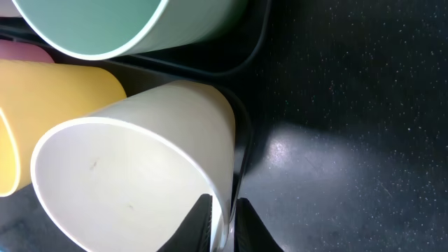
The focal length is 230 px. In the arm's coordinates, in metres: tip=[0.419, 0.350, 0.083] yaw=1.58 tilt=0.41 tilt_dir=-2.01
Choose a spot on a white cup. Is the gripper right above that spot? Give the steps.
White cup: at (140, 174)
Going straight down, the gripper lands at: (223, 209)
Gap right in the picture ~ -0.057 m
Gap up in the picture ~ -0.003 m
Picture right, in the arm's axes = (cos(yaw), sin(yaw)) = (cos(1.58), sin(1.58)) = (-0.009, 1.000)
Picture up, in the arm's axes = (-sin(yaw), cos(yaw)) = (-1.000, -0.009)
Move = gap right * picture right + gap up * picture up = -0.057 * (-0.009, 1.000) + (-0.003) * (-1.000, -0.009) = (0.004, -0.057) m
New position = tip + move = (0.419, 0.350) + (0.004, -0.057) = (0.423, 0.293) m
Distance to move = sqrt(0.004**2 + (-0.057)**2) = 0.057 m
Lined up (within 0.02 m)? 0.057 >= 0.02, so no
